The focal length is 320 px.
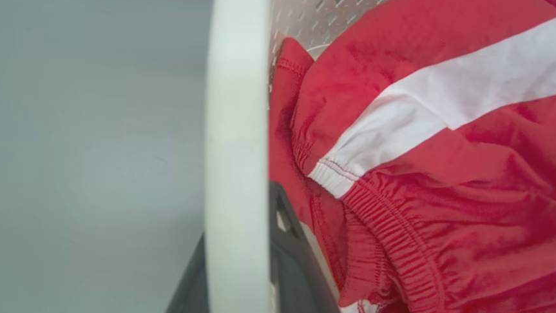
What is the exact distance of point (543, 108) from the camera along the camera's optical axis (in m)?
0.167

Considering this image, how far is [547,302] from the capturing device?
136 millimetres

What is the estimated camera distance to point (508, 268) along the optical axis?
0.140 metres

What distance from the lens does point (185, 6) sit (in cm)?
32.3

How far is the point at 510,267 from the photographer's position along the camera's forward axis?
0.140 metres

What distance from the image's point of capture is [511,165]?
0.163 metres

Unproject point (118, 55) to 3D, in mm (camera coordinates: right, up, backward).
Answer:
(-155, 99, -301)

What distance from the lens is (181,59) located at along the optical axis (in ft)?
1.026

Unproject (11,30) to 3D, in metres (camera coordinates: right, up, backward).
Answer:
(-0.253, 0.122, -0.279)

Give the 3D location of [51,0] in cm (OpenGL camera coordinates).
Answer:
(-22.0, 15.3, -29.3)

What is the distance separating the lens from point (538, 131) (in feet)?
0.533

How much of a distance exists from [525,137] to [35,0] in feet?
1.331

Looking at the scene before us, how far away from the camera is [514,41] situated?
155mm
